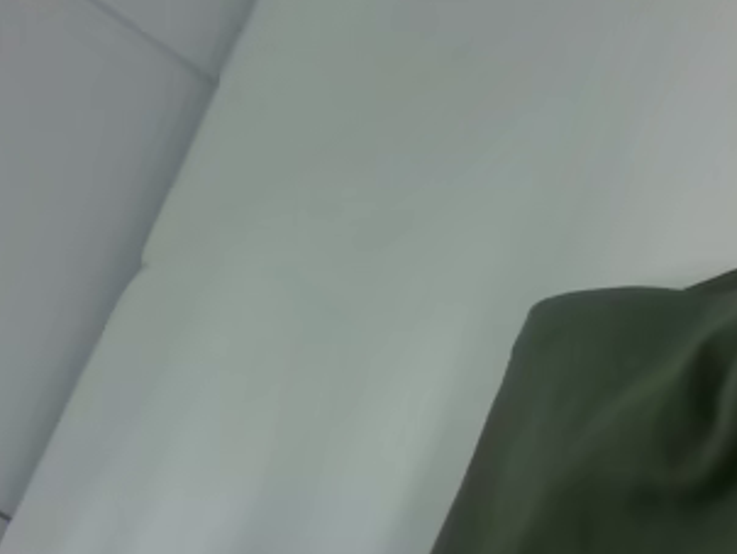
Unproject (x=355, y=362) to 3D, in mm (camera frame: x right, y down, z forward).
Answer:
(-6, 38, 651)

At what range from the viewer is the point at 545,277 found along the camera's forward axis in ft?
1.804

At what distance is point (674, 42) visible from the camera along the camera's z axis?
1.862 feet

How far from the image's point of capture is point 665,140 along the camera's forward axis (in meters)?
0.532

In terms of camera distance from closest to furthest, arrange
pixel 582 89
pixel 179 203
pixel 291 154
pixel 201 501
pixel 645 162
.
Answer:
pixel 645 162 → pixel 582 89 → pixel 201 501 → pixel 291 154 → pixel 179 203

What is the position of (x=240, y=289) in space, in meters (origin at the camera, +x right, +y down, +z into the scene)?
(-0.073, 0.007, 0.845)

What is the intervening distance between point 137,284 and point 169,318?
0.130 m

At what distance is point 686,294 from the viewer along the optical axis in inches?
16.41

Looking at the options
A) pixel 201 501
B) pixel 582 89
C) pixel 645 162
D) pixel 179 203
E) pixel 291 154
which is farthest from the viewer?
pixel 179 203

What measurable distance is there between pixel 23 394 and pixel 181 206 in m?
0.177

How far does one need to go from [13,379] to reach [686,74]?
634mm

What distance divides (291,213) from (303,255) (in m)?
0.064

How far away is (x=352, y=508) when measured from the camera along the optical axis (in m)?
0.576

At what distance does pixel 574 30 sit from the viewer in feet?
2.128

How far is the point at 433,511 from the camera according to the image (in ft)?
1.719

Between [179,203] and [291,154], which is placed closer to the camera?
[291,154]

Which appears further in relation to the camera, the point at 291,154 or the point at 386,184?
the point at 291,154

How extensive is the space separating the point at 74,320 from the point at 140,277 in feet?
0.218

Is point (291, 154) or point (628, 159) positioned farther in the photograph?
point (291, 154)

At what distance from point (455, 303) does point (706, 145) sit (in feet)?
0.433

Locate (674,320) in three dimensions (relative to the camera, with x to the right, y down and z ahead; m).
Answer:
(0.080, 0.012, 0.400)

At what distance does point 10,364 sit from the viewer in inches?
41.06

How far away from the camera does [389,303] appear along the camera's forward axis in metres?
0.655
